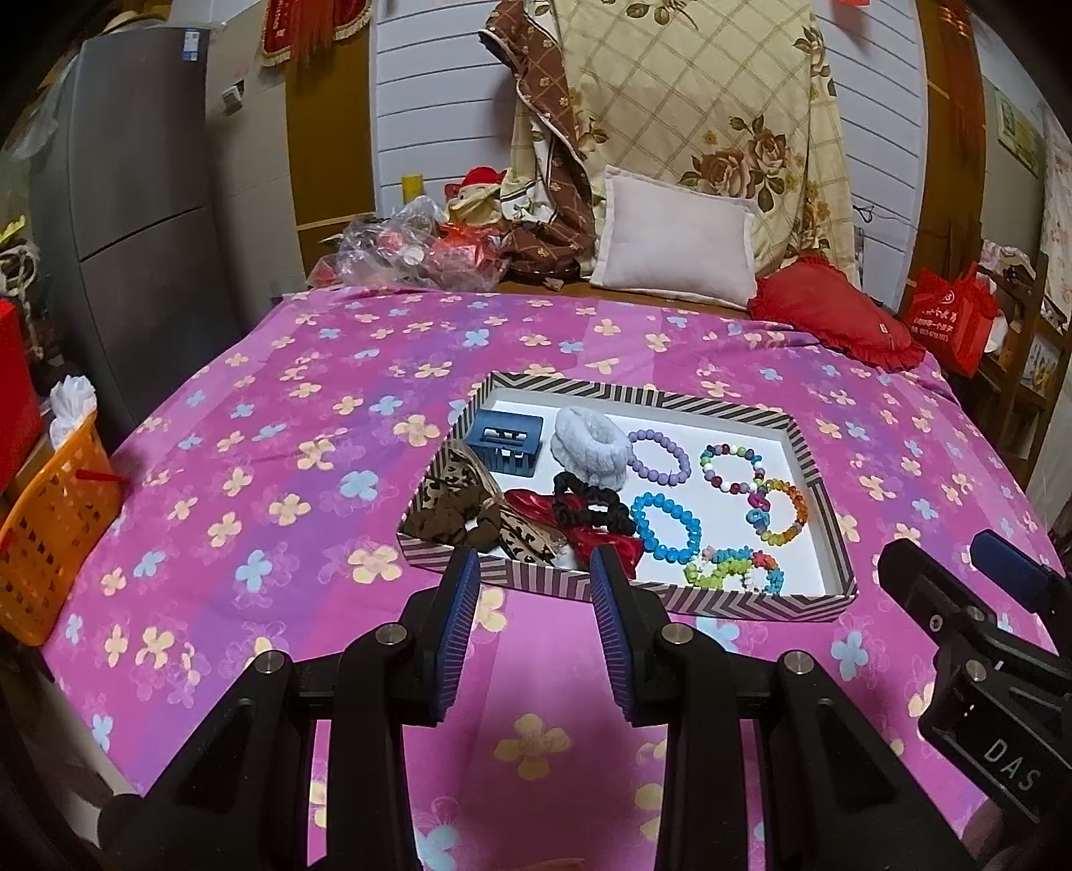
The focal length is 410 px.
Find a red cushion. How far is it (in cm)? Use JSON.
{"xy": [805, 295], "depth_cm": 70.7}
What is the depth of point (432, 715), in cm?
6.5
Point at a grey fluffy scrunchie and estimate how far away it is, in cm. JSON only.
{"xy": [589, 445], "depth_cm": 31.7}
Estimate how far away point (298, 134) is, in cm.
88.7
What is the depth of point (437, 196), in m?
1.045
